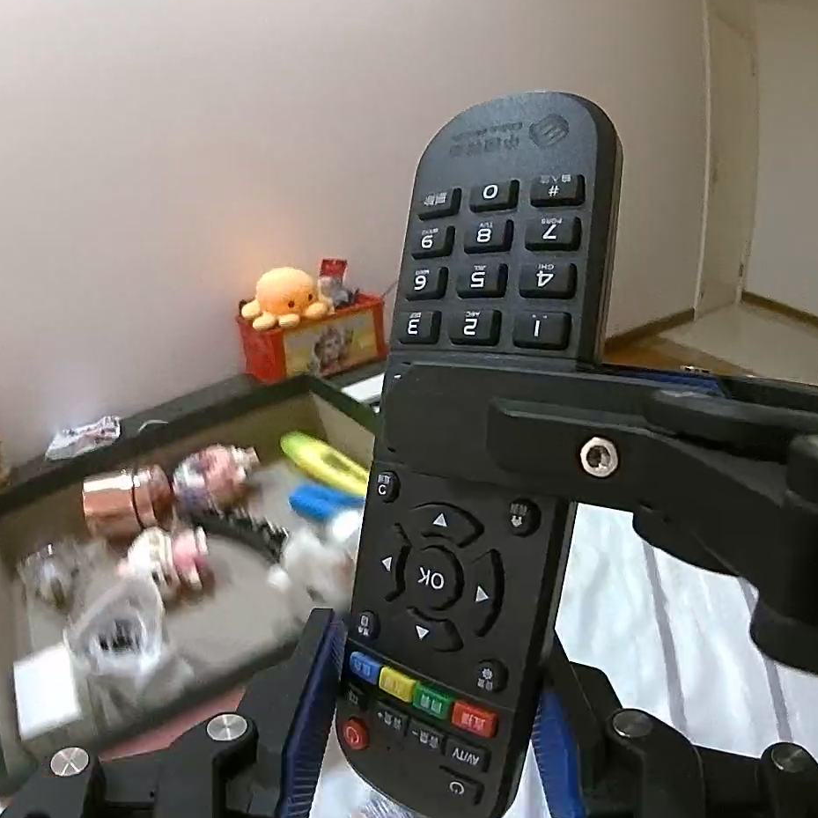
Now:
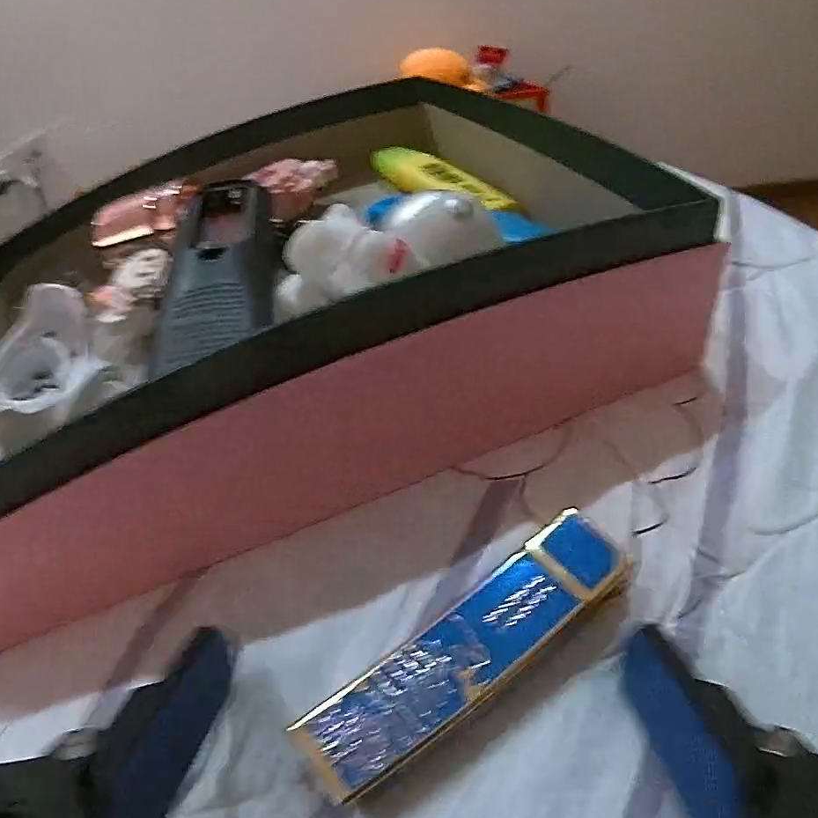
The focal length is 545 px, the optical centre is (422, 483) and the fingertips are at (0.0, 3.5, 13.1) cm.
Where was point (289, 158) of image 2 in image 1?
[218, 445]
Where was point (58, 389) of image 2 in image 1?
[132, 653]
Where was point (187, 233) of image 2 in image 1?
[159, 514]
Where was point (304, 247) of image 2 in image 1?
[292, 561]
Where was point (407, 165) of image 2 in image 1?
[310, 454]
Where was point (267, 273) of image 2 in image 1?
[246, 562]
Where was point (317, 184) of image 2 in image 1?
[246, 472]
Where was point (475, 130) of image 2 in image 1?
[356, 428]
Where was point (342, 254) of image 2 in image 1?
[317, 566]
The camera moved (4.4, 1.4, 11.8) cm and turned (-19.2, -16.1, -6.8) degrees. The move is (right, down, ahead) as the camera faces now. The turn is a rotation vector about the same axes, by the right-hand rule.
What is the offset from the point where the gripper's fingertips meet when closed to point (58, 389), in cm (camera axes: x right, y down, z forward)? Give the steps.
Match in image 1: (132, 653)
Lens distortion: large, but it mostly cancels out here
Corrected for the turn = (132, 653) rotated by (19.2, 16.1, 6.8) degrees = (309, 435)
Disparity in x = 309 − 58 = 251 px
Pixels from centre = 309 − 422 = -113 px
Depth = (focal length × move right − pixels from centre × move ahead) / disparity = (545 × 4.4 − (-113) × 11.8) / 251 = (2398 − (-1333.4)) / 251 = 3731.4 / 251 = 14.9 cm
Right of the camera ≈ -12.1 cm
Down from the camera ≈ -3.1 cm
Offset = (right, down, depth) − fingertips = (-12.1, -3.1, 14.9) − (0.0, 3.5, 13.1) = (-12.1, -6.6, 1.8) cm
Between the fingers? no
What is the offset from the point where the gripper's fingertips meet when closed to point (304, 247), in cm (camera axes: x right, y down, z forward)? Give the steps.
Match in image 1: (292, 561)
Lens distortion: large, but it mostly cancels out here
Corrected for the turn = (292, 561) rotated by (19.2, 16.1, 6.8) degrees = (451, 369)
Disparity in x = 451 − 304 = 147 px
Pixels from centre = 451 − 422 = 29 px
Depth = (focal length × move right − pixels from centre × move ahead) / disparity = (545 × 4.4 − 29 × 11.8) / 147 = (2398 − 342.2) / 147 = 2055.8 / 147 = 14.0 cm
Right of the camera ≈ -3.3 cm
Down from the camera ≈ -6.6 cm
Offset = (right, down, depth) − fingertips = (-3.3, -6.6, 14.0) − (0.0, 3.5, 13.1) = (-3.3, -10.1, 0.9) cm
Between the fingers? no
